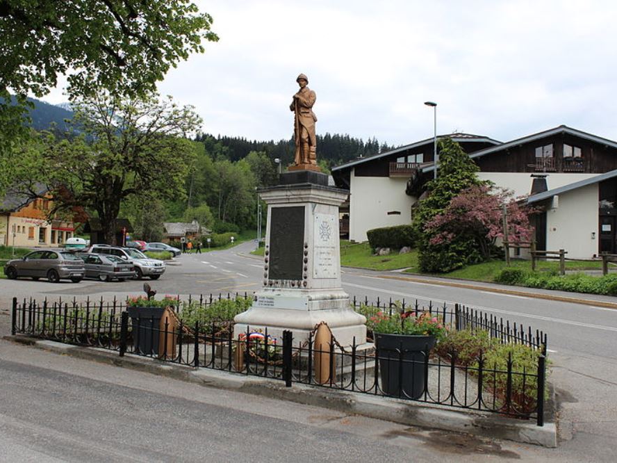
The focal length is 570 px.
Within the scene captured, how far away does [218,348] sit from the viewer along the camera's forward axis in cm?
886

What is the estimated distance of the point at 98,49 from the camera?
15.2m

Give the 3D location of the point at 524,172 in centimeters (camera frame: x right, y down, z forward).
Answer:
(1587, -432, 4255)

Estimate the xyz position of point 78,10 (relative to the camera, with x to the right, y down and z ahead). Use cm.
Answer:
(-584, -559, 1445)

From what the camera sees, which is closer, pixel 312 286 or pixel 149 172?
pixel 312 286

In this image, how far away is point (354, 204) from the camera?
55559mm

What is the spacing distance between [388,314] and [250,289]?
44.0 feet

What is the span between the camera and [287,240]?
28.5ft

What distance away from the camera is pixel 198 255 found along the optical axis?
240 feet

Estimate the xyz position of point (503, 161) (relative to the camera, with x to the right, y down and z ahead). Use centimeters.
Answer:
(1442, -517, 4277)

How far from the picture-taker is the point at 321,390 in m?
6.89

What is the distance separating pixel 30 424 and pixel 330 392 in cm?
323

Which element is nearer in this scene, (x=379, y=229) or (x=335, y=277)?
(x=335, y=277)

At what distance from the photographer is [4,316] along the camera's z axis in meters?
14.3

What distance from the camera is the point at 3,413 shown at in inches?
236

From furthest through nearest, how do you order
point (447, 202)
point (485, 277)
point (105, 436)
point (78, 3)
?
point (447, 202) → point (485, 277) → point (78, 3) → point (105, 436)

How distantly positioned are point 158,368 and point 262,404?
2115mm

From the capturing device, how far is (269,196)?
348 inches

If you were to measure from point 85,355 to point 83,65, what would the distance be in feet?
33.0

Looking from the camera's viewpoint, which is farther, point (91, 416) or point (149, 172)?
point (149, 172)

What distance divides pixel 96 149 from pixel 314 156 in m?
27.1

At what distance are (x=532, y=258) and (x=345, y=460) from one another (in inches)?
927

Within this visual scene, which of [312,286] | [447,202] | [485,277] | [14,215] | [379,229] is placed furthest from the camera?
[14,215]
